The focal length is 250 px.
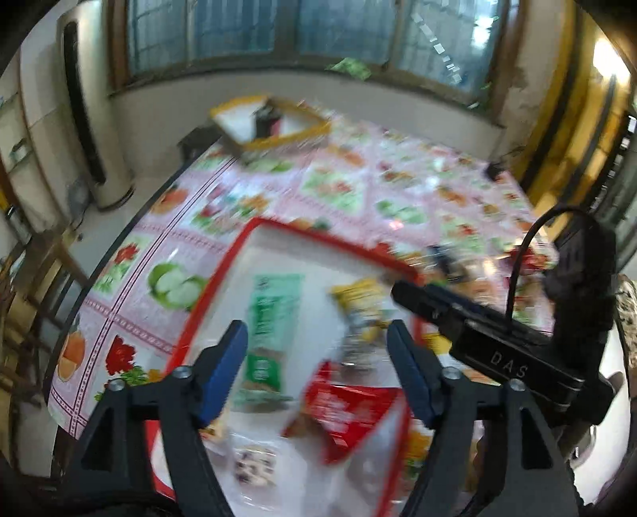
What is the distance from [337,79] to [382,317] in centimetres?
125.5

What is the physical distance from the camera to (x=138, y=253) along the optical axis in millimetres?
226

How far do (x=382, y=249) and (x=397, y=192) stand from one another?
0.156 metres

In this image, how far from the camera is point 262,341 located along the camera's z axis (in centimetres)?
18.8

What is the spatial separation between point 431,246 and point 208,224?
0.965 ft

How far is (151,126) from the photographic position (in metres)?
1.216

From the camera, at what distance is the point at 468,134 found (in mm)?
1066

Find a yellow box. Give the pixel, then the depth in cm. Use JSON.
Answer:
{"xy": [270, 123], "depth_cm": 38.9}

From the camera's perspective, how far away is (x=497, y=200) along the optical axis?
1.576ft

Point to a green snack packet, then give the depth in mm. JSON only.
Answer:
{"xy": [266, 331], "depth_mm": 195}

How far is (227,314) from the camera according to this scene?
0.698 ft

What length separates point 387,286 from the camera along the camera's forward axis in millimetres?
261

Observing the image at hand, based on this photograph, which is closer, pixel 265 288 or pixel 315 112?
pixel 265 288

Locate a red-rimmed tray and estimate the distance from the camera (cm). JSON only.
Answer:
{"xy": [214, 294], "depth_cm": 21.3}

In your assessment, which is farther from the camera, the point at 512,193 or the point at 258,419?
the point at 512,193

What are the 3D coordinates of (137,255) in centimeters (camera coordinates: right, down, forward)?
(-20.2, -0.8, 22.4)

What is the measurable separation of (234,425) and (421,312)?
0.549 ft

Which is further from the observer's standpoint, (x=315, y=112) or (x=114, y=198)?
(x=114, y=198)

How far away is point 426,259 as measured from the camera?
314mm

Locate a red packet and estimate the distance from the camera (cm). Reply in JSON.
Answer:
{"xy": [346, 409], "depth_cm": 14.2}

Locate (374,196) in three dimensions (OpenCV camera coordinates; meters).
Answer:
(0.098, -0.112, 0.393)

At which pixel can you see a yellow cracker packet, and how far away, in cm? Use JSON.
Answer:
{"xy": [358, 302], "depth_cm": 23.0}
